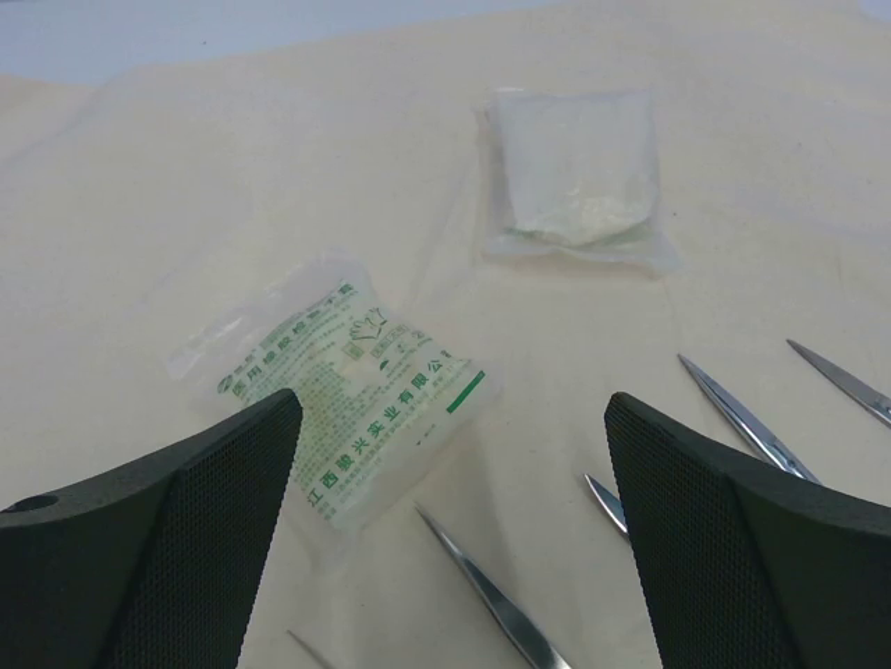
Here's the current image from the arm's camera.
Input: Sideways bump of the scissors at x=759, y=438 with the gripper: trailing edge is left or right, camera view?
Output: left
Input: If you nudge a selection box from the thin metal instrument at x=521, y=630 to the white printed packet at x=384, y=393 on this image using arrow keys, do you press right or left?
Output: left
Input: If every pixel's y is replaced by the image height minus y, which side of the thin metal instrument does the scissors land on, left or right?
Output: right
